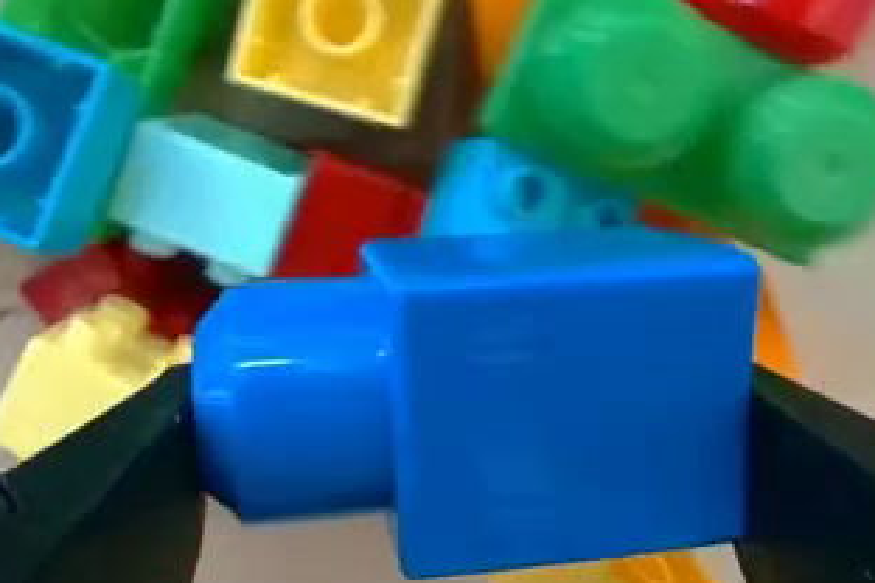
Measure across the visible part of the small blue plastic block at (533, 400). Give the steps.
Real span ≈ 5.7 cm
Opposite edges: (197, 421), (748, 388)
Span in pixels = √((748 − 197)² + (421 − 388)²) = 552 px
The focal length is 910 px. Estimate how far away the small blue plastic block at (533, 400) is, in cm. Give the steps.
Depth = focal length × real span / span in pixels = 910 × 5.7 / 552 = 9.4 cm
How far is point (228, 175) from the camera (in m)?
0.162
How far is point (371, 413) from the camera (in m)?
0.091
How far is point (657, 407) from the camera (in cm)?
9.1
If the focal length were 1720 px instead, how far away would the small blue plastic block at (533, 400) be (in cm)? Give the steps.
Depth = focal length × real span / span in pixels = 1720 × 5.7 / 552 = 17.8 cm
